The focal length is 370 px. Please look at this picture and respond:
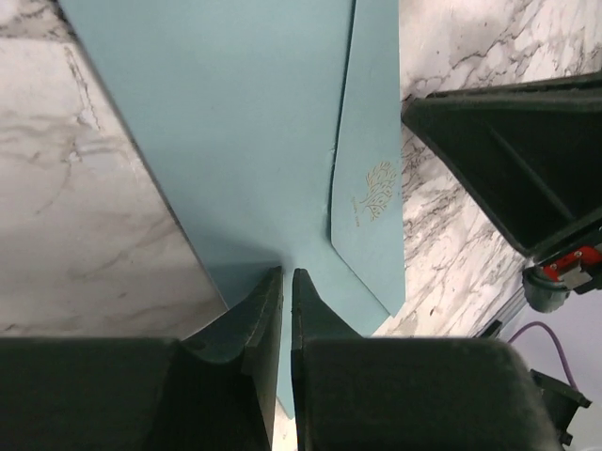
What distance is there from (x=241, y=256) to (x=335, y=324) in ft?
0.189

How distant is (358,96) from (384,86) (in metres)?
0.017

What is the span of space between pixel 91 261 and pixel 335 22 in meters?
0.107

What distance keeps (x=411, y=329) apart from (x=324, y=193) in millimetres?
199

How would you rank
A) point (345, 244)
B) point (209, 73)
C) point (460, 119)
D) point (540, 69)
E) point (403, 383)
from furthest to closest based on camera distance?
point (540, 69), point (345, 244), point (460, 119), point (209, 73), point (403, 383)

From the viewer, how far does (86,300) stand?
0.333 feet

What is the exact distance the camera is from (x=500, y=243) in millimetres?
407

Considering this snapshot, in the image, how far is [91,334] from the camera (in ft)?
0.350

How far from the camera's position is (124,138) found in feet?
0.302

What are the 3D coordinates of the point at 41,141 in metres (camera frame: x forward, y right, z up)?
(0.080, -0.058, 0.020)

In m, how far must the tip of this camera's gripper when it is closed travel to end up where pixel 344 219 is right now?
0.041

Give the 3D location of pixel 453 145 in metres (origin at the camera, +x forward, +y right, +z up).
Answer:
(0.159, 0.065, 0.037)

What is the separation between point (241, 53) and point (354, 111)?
5.7 cm

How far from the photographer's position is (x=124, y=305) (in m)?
0.111

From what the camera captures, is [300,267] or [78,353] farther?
[300,267]

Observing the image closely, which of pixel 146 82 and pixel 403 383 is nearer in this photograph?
pixel 403 383

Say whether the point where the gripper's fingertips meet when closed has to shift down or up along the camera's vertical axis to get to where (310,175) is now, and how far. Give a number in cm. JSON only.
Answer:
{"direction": "up", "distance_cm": 4.0}

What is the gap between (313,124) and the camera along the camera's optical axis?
0.135 m

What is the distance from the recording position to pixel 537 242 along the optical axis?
0.482ft

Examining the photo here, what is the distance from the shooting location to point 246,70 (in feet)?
0.354

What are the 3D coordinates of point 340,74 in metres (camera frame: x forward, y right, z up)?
(0.134, 0.013, 0.057)

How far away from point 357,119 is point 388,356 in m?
0.131

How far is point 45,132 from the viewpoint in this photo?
8.0 cm

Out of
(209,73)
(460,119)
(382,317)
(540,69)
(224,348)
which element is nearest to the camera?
(224,348)

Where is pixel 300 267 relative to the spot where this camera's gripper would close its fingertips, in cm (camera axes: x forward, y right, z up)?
(1.2, 0.5, 0.3)

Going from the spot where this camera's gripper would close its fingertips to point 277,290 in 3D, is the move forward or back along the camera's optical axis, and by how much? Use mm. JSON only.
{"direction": "back", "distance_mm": 33}

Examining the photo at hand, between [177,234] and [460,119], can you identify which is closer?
[177,234]
